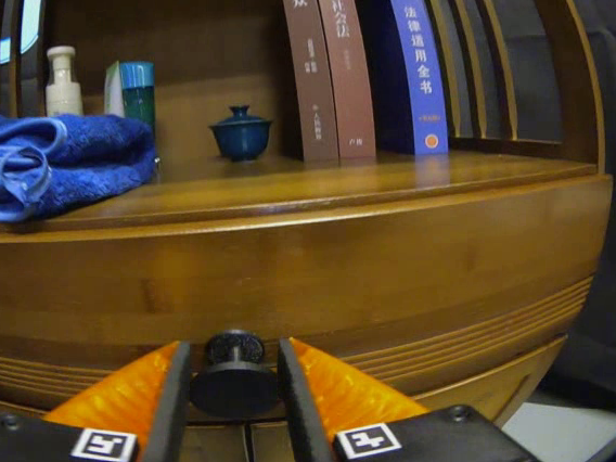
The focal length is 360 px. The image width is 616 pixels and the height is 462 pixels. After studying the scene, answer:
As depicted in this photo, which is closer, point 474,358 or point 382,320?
point 382,320

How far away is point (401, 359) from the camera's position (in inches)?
6.77

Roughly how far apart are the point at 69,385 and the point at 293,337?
0.126 meters

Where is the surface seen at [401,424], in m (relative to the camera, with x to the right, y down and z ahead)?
(0.028, 0.059, 0.079)

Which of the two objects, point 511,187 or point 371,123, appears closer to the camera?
point 511,187

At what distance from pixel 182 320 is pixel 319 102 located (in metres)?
0.265

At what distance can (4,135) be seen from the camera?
145 millimetres

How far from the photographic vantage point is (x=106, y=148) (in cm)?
19.7

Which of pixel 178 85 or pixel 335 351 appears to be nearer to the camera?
pixel 335 351

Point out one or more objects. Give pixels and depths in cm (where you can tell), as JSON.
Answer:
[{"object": "folded blue towel", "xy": [13, 165]}, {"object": "countertop", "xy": [398, 182]}, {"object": "blue lidded cup", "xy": [241, 133], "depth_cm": 36.2}, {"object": "pale bottle", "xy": [62, 81], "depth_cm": 29.4}, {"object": "small round dark drawer knob", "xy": [234, 377], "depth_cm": 12.3}]

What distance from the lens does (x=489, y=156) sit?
0.281m

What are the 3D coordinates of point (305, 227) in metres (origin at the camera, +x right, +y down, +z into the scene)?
(-0.001, -0.002, 0.139)

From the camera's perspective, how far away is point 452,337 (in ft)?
0.581

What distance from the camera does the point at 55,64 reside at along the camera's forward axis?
283mm

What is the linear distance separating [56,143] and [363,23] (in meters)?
0.395

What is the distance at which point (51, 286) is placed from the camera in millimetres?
127

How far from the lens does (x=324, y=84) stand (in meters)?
0.314

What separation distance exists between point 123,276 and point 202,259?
3.6 cm
